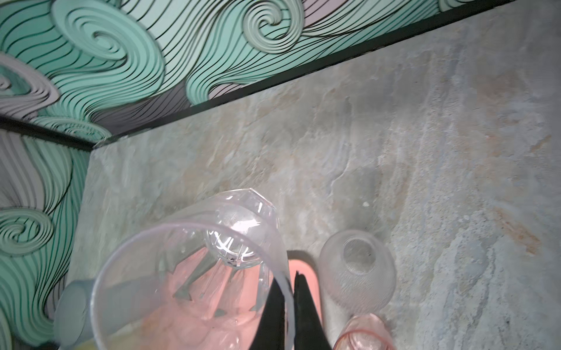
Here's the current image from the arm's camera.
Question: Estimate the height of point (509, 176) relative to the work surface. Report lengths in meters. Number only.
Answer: 0.000

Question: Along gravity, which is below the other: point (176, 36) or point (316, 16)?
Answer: point (316, 16)

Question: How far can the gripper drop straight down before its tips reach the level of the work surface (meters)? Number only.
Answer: 0.240

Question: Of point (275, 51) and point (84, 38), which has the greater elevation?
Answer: point (84, 38)

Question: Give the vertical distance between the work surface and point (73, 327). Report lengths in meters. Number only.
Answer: 0.136

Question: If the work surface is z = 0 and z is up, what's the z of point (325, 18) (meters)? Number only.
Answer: 0.057

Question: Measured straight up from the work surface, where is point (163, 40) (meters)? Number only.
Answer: 0.136

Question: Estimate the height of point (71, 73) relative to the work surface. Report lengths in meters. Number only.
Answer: 0.158

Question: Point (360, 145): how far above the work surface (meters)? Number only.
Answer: 0.000

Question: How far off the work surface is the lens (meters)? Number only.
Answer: 0.339

